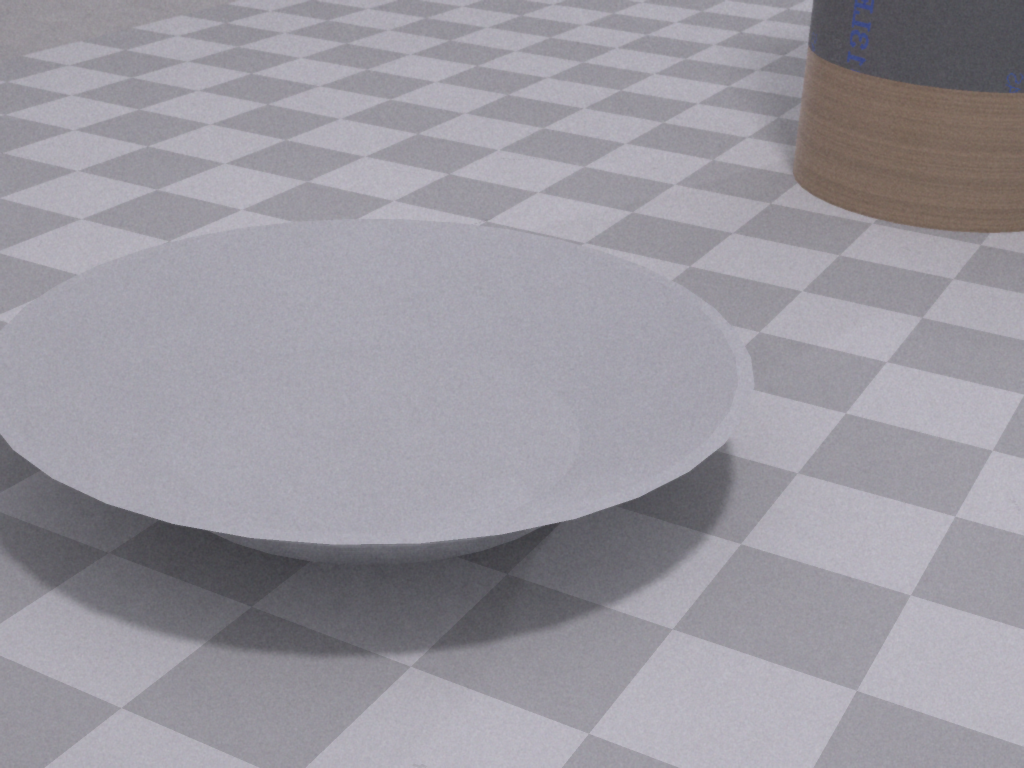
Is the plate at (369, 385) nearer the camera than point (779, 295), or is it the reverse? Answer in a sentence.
The plate at (369, 385) is closest.

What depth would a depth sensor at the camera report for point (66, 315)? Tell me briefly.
Roughly 29.6 cm.

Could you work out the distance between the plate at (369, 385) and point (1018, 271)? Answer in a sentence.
I get 18.6 cm.

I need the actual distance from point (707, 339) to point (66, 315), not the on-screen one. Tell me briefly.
Roughly 12.8 cm.

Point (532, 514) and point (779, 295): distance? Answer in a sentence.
My estimate is 14.6 cm.

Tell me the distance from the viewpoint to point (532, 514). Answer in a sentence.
It's roughly 24.7 cm from the lens.

